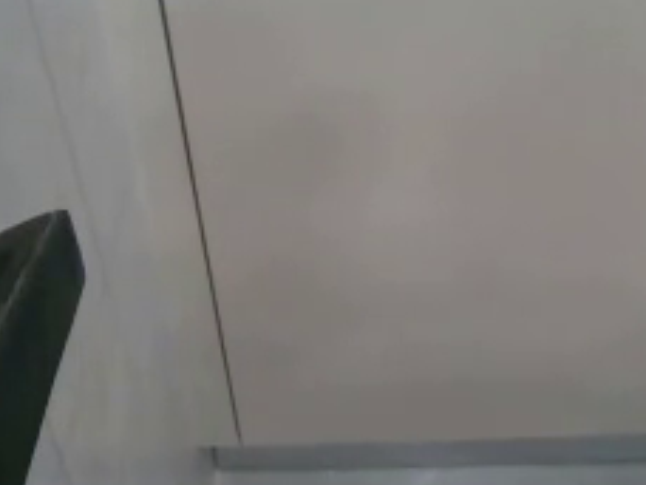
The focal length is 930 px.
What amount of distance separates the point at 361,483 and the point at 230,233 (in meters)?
0.324

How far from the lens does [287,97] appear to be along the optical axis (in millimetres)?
514

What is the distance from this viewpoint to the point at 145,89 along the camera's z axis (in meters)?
0.516

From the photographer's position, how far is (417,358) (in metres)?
0.650

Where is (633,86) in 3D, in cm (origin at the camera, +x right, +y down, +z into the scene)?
(16.8, -8.4, 49.4)

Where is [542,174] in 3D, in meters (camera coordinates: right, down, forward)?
(0.129, -0.040, 0.539)

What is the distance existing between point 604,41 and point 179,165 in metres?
0.249

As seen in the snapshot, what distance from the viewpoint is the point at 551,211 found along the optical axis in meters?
0.556

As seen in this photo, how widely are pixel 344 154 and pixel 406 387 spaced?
0.209 metres

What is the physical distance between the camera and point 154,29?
490mm

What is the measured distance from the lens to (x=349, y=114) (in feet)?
1.706

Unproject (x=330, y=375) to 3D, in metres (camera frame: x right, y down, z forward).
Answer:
(0.006, 0.096, 0.667)

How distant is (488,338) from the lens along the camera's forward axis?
2.073 feet

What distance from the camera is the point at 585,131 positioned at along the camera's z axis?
0.515 meters

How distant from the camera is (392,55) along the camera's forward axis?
1.618 ft

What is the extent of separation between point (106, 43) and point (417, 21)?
0.538 feet

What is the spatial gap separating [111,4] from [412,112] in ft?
0.553

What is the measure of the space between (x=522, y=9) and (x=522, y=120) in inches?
2.66
